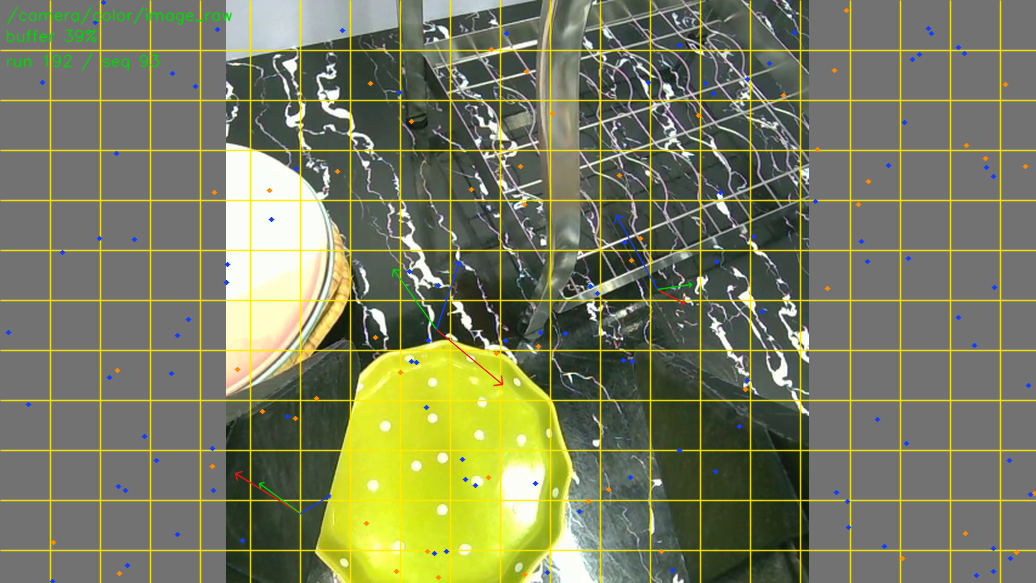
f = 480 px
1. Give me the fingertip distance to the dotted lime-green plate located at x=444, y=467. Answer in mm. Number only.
243
